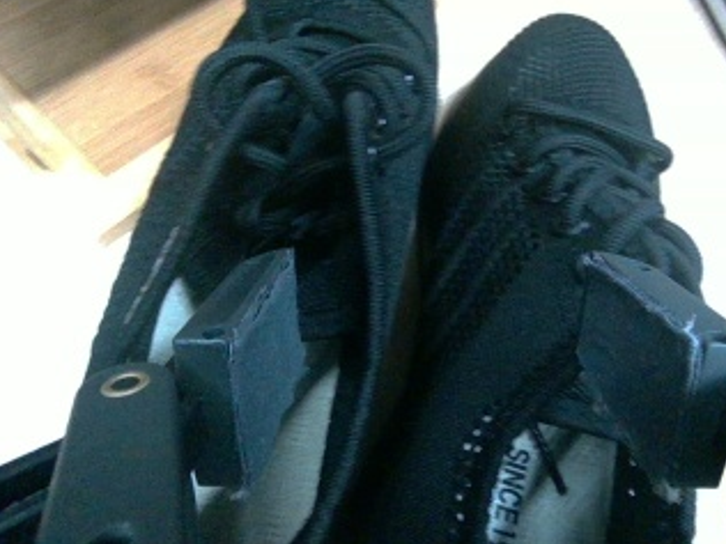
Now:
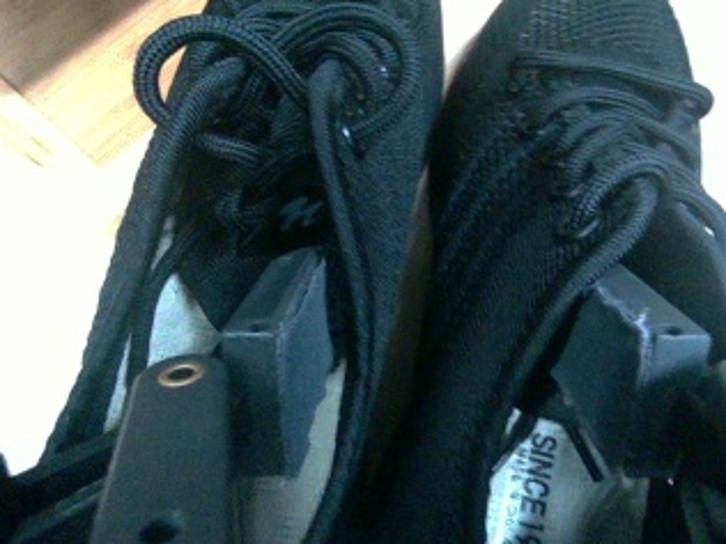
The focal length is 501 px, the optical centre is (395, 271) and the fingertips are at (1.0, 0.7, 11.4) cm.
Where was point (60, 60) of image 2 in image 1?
[73, 74]
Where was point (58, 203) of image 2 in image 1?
[58, 207]
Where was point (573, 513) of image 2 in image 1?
[544, 522]
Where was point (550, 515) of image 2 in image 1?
[522, 523]
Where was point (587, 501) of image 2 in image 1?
[556, 511]
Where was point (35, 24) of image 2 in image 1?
[51, 38]
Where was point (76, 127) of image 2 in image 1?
[84, 137]
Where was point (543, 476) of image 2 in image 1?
[516, 486]
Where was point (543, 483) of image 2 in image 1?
[516, 493]
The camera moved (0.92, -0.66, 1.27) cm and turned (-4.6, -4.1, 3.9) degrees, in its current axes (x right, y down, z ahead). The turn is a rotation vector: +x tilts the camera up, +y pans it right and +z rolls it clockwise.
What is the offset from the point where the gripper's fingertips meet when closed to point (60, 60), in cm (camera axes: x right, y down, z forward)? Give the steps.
In image 1: (73, 74)
Lens distortion: small
Without the rotation = (73, 74) rotated by (4.6, 4.1, -3.9) degrees = (98, 57)
Disparity in x = 98 − 60 = 38 px
Pixels from centre = 98 − 395 = -297 px
Depth = (focal length × move right − pixels from centre × move ahead) ÷ disparity = (501 × 0.92 − (-297) × 1.27) ÷ 38 = (460.92 − (-377.19)) ÷ 38 = 838.11 ÷ 38 = 22.1 cm
Right of the camera ≈ -15.0 cm
Down from the camera ≈ -9.4 cm
From the fingertips = (right, down, depth) − fingertips = (-15.0, -9.4, 22.1) − (1.0, 0.7, 11.4) = (-16.0, -10.1, 10.7) cm
Is that point where the fingertips would close? no
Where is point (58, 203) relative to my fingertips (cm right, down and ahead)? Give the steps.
In image 1: (58, 207)
Lens distortion: small
Without the rotation = (58, 207) rotated by (4.6, 4.1, -3.9) degrees = (100, 191)
Disparity in x = 100 − 58 = 42 px
Pixels from centre = 100 − 395 = -295 px
Depth = (focal length × move right − pixels from centre × move ahead) ÷ disparity = (501 × 0.92 − (-295) × 1.27) ÷ 42 = (460.92 − (-374.65)) ÷ 42 = 835.57 ÷ 42 = 19.9 cm
Right of the camera = (x − centre x) × depth ÷ focal length = (58 − 395) × 19.9 ÷ 501 = -13.4 cm
Down from the camera = (y − centre y) × depth ÷ focal length = (203 − 271) × 19.9 ÷ 501 = -2.7 cm
From the fingertips = (right, down, depth) − fingertips = (-13.4, -2.7, 19.9) − (1.0, 0.7, 11.4) = (-14.4, -3.4, 8.5) cm
Is that point where the fingertips would close? no
